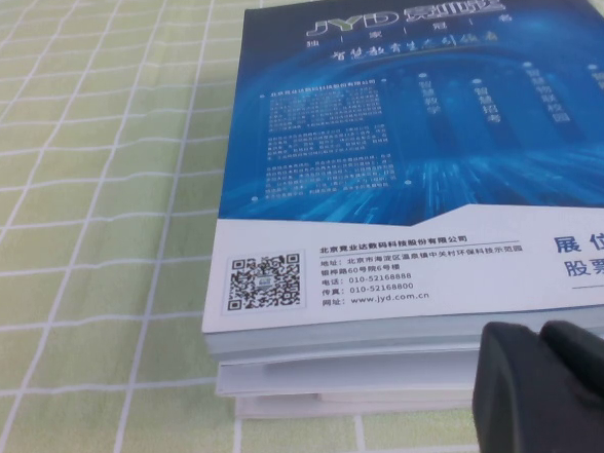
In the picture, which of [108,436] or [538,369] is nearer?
[538,369]

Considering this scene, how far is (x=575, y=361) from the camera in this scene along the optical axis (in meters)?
0.101

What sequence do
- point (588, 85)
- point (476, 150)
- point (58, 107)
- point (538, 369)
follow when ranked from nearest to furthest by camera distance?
point (538, 369)
point (476, 150)
point (588, 85)
point (58, 107)

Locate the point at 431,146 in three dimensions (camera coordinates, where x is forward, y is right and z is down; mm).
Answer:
(289, 60, -37)

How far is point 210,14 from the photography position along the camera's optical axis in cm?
60.1

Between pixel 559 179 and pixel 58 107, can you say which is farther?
pixel 58 107

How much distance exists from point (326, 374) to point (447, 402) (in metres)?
0.050

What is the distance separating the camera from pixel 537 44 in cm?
34.8

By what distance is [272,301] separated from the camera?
0.231 meters

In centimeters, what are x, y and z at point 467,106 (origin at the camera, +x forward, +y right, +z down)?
(31.1, 8.2, -5.9)

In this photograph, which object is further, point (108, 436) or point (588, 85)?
point (588, 85)

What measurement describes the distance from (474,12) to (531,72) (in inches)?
3.16

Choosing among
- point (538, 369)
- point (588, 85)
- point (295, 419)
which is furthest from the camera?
point (588, 85)

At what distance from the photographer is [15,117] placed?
0.478 meters

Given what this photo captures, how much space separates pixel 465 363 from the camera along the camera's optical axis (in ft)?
0.816

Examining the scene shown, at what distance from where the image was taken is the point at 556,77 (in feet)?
1.053

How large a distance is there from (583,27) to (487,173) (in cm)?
14.8

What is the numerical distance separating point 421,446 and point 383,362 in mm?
34

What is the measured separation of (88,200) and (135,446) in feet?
0.596

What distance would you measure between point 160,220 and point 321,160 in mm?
119

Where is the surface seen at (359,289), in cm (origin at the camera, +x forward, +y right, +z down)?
(23.0, 2.1, 2.3)

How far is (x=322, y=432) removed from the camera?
247mm

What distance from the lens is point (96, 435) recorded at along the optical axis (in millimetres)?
257
